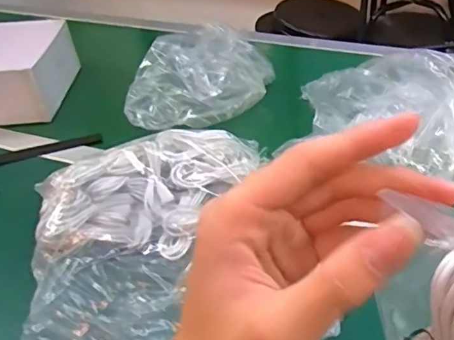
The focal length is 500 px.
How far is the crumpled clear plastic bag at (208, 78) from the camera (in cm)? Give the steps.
Edges: (124, 105), (275, 72)
True span ≈ 23.7 cm
Span in the image = √((275 - 124)² + (105 - 72)²) = 155 px
Depth = focal length · true span / span in the image = 500 · 23.7 / 155 = 76.5 cm
